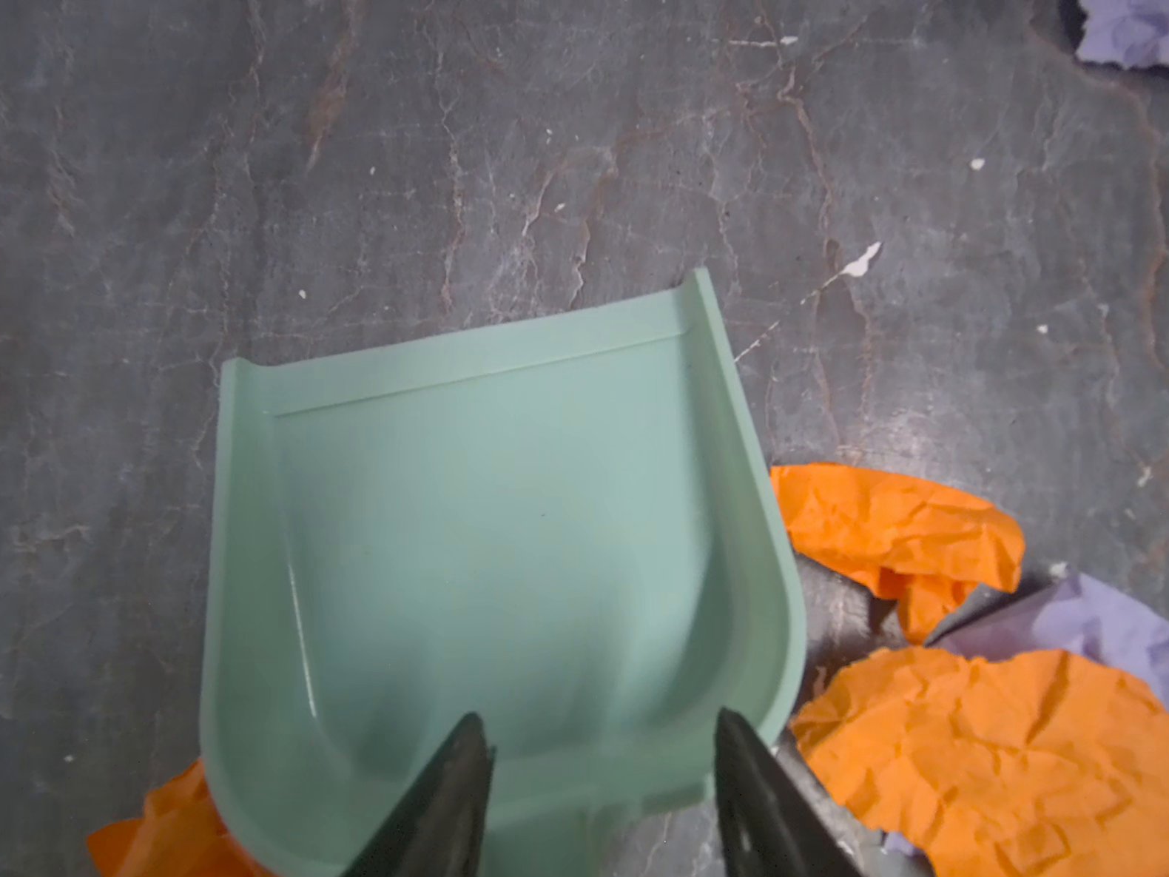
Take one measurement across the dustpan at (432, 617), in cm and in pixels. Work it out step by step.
Actual size: about 14.2 cm
Endpoints: (204, 662), (789, 549)
Size in the image = sqrt((789 - 204)^2 + (662 - 549)^2) = 596 px
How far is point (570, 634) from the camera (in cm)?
14.0
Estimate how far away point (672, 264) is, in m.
0.163
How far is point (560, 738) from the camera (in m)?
0.135
